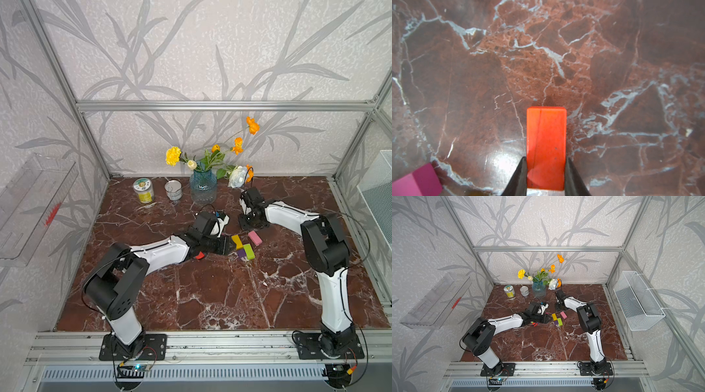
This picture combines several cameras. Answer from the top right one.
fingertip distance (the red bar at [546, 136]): 1.1 inches
